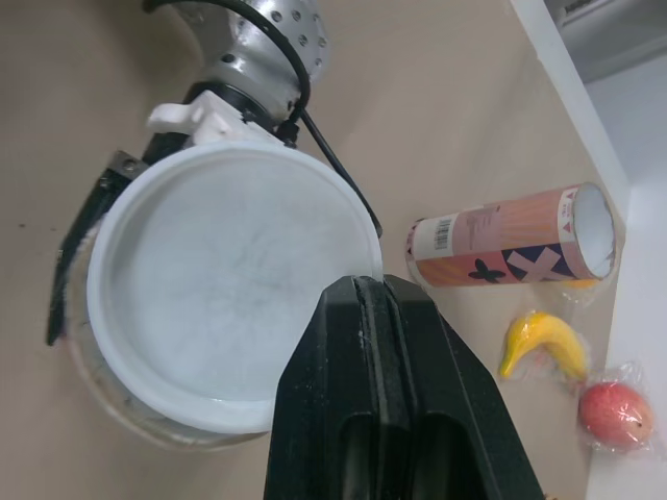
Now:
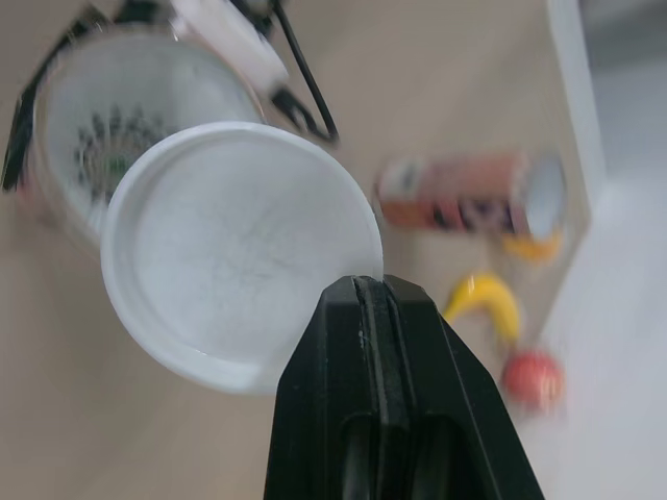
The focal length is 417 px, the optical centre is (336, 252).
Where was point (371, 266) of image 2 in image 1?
moved
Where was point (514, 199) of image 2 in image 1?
[562, 237]
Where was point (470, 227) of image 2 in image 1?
[518, 272]
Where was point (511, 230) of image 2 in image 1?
[565, 269]
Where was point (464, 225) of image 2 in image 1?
[511, 271]
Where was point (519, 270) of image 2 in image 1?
[568, 298]
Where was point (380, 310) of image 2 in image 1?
on the gripper
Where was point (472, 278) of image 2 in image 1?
[526, 321]
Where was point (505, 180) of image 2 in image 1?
[548, 219]
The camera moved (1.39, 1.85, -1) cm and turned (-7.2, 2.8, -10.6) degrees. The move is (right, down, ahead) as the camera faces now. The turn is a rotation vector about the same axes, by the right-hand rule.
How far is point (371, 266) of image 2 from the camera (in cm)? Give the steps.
In image 1: it moved, so can't triangulate
Depth ≈ 10.5 cm
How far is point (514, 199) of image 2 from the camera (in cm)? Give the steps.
In image 1: (562, 237)
Lens distortion: small
Corrected for the turn = (562, 237) rotated by (7.2, -2.8, 10.6) degrees = (541, 225)
Disparity in x = 541 - 514 = 27 px
Pixels from centre = 541 - 336 = 205 px
Depth = (focal length · move right - pixels from centre · move ahead) / disparity = (417 · 1.39 - 205 · (-1)) / 27 = (579.63 - (-205)) / 27 = 784.63 / 27 = 29.1 cm
